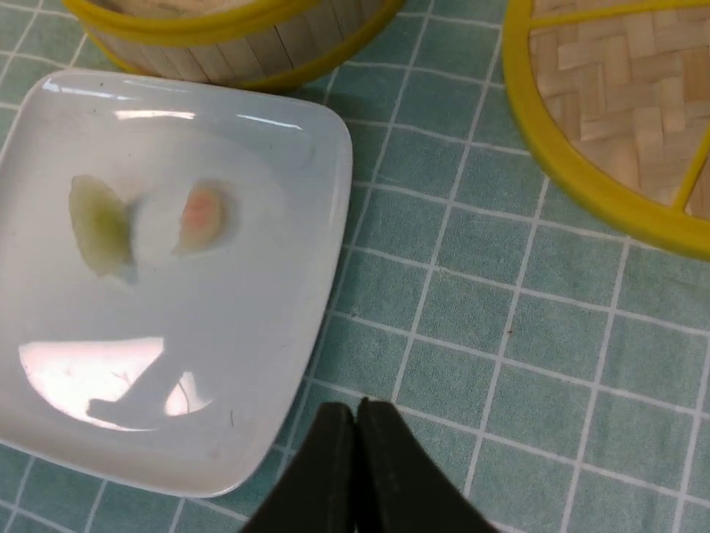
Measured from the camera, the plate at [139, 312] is 0.396 m away.
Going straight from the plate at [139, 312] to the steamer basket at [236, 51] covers 0.163 m.
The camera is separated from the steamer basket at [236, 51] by 0.390 m.
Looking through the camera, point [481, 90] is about 0.400 m away.
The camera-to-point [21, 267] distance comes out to 0.420 m.
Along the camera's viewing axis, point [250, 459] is 0.340 m out.
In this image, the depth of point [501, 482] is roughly 0.332 m.
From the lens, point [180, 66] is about 0.408 m away.
